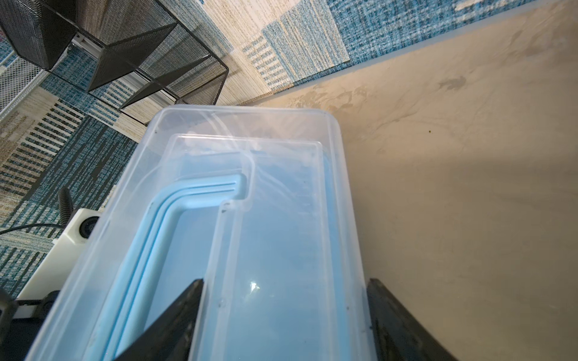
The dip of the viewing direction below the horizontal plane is 42°.
